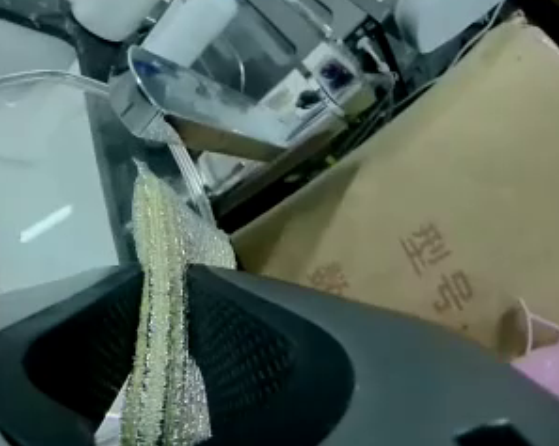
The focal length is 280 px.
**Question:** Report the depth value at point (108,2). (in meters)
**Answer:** 0.210 metres

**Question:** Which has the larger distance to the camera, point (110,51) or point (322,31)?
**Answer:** point (322,31)

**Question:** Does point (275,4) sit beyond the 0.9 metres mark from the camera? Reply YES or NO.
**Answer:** NO

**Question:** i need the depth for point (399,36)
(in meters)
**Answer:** 0.500 metres

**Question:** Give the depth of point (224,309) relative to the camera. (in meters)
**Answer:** 0.098 metres

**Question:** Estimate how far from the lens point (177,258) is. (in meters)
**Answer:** 0.117 metres

